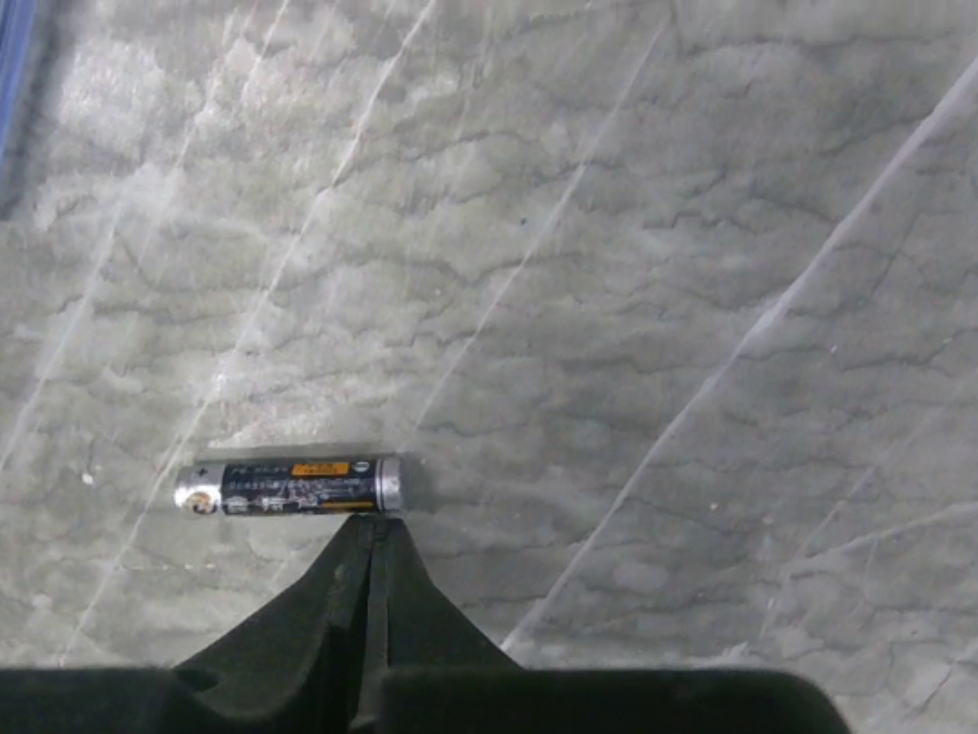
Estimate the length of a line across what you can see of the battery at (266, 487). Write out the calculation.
Real span ≈ 4.4 cm
Endpoints: (176, 490), (399, 484)
Apparent span = √((399 - 176)² + (490 - 484)²) = 223 px
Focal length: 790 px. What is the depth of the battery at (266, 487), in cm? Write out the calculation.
Distance from the camera = focal length × real span / apparent span = 790 × 4.4 / 223 = 15.6 cm
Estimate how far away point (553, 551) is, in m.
0.15
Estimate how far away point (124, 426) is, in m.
0.15
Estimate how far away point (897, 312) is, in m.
0.13
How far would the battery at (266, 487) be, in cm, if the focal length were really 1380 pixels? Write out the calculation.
Distance from the camera = focal length × real span / apparent span = 1380 × 4.4 / 223 = 27.2 cm
